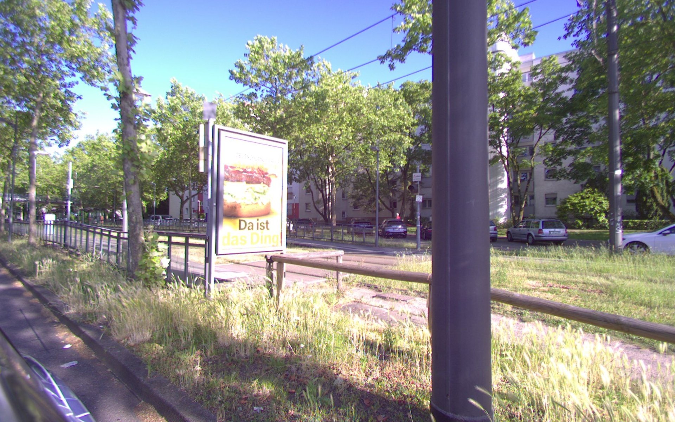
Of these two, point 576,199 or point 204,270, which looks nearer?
point 204,270

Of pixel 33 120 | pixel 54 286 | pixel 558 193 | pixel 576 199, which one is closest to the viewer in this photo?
pixel 54 286

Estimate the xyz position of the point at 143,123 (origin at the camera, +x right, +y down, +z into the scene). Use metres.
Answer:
(-3.01, -1.34, 5.58)

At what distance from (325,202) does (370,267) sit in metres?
35.6

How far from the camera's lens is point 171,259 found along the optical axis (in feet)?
20.3

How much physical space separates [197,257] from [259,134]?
7404mm

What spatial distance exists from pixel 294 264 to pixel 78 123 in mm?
23401

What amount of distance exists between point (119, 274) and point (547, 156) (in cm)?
3515

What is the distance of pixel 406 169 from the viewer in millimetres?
37813

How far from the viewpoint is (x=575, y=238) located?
2288 cm

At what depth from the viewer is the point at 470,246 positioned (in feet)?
46.1

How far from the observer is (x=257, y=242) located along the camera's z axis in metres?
5.84

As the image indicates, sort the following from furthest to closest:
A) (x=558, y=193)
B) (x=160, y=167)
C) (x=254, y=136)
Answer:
(x=160, y=167) → (x=558, y=193) → (x=254, y=136)

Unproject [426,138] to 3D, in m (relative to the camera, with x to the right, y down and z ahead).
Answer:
(9.26, -6.85, 34.55)

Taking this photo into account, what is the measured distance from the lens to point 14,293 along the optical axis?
6.89m

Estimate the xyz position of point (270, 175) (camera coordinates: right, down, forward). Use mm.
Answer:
(-1062, -581, 6077)

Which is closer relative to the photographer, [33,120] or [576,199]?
[33,120]

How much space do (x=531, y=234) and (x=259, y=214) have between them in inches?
744

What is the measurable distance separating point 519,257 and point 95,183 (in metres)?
55.9

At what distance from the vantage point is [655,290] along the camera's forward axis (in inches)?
233

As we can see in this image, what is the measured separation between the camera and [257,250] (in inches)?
228

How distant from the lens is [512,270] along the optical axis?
9.06 meters

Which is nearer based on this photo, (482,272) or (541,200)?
(482,272)
